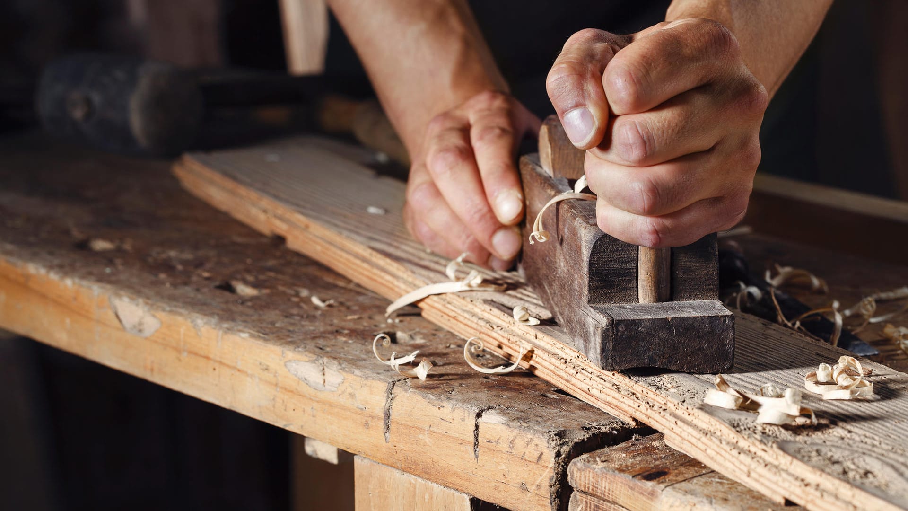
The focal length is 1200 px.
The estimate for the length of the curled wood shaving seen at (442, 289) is 0.07 m.
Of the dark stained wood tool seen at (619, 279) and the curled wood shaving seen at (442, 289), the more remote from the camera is the curled wood shaving.
